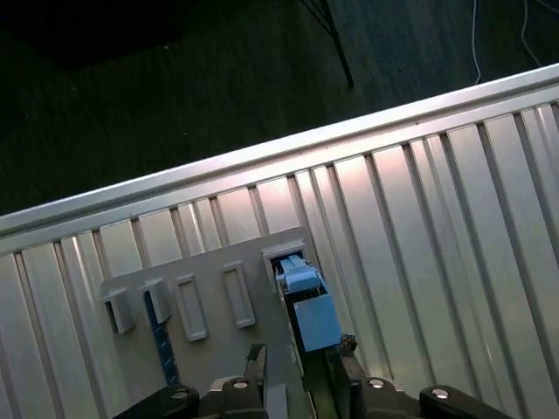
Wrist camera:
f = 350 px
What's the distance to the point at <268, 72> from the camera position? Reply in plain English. Estimated at 1171 mm.
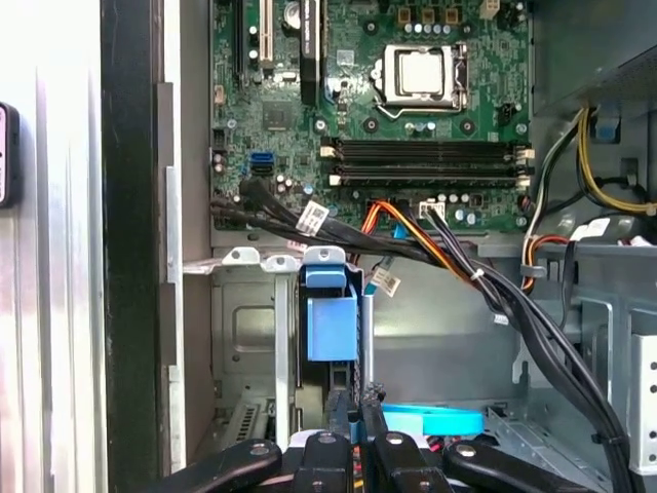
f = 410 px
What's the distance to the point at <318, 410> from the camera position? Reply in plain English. Estimated at 175 mm.
